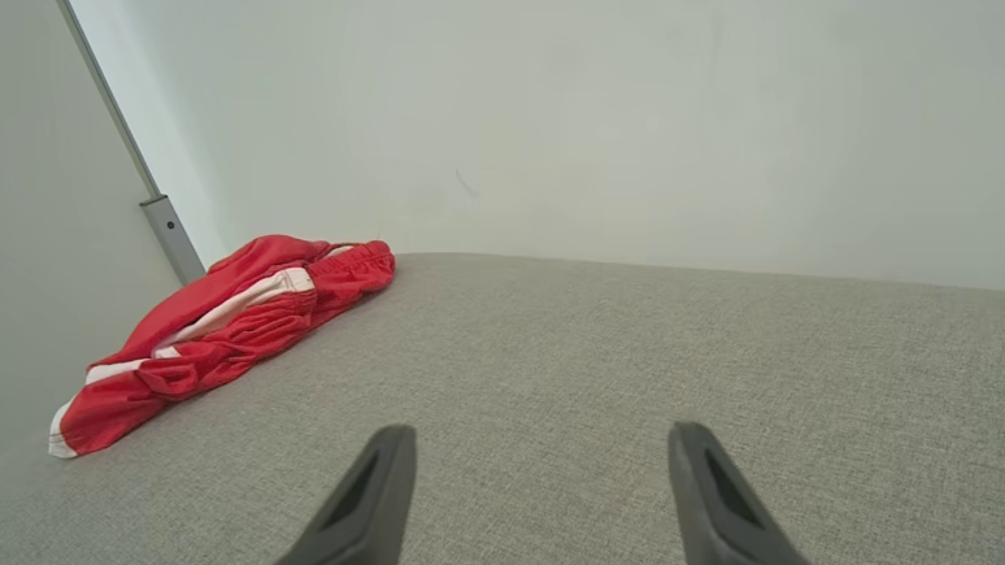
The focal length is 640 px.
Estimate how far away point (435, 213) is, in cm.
75.4
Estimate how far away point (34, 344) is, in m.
0.86
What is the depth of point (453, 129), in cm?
67.9
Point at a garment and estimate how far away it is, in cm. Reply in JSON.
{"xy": [218, 333], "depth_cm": 40.8}
